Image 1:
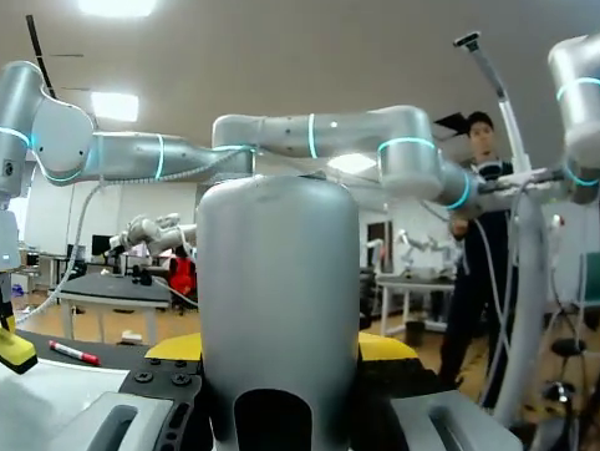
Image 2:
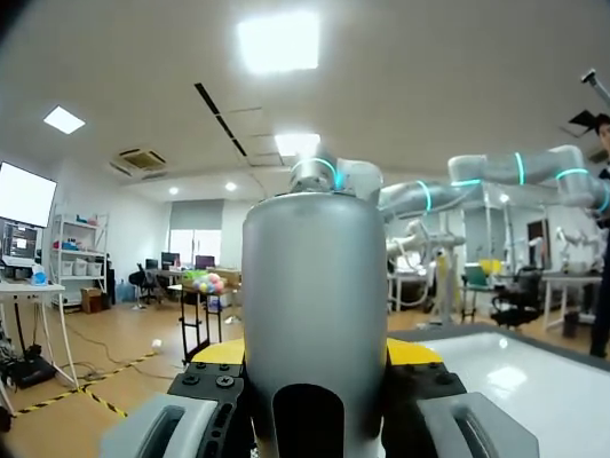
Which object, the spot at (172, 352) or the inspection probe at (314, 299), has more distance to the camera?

The spot at (172, 352).

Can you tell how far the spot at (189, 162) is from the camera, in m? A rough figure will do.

3.7 m.

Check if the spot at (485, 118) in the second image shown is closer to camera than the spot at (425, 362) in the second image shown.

No.

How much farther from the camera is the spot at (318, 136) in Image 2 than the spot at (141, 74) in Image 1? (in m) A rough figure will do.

1.2 m.

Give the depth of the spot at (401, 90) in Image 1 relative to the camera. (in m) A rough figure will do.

2.3 m.

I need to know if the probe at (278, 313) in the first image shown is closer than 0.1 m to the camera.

Yes.

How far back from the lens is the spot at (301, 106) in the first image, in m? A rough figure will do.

2.7 m.

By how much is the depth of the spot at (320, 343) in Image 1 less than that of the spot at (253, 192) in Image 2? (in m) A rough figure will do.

5.1 m.

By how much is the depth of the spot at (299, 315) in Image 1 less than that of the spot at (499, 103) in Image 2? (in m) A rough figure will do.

1.7 m.

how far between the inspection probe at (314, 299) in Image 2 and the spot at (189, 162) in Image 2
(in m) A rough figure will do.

4.3 m.

